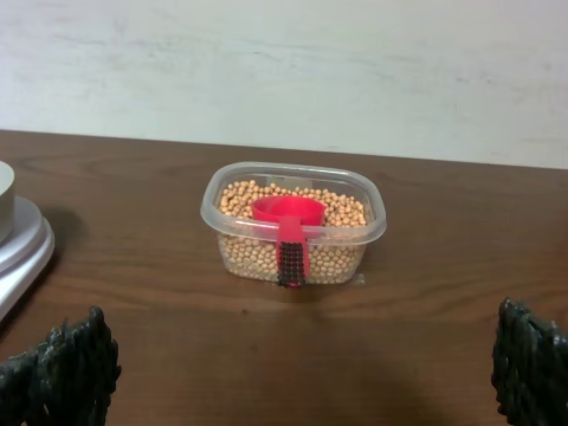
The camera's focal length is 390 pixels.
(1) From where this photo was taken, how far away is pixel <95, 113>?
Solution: 58.2 centimeters from the camera.
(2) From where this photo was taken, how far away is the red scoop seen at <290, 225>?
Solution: 29.2 centimeters from the camera.
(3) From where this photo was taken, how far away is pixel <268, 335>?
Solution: 30.4 centimeters from the camera.
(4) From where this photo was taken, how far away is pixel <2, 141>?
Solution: 59.0 centimeters from the camera.
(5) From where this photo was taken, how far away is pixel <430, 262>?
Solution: 39.4 centimeters from the camera.
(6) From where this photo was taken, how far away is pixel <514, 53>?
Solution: 54.9 centimeters from the camera.
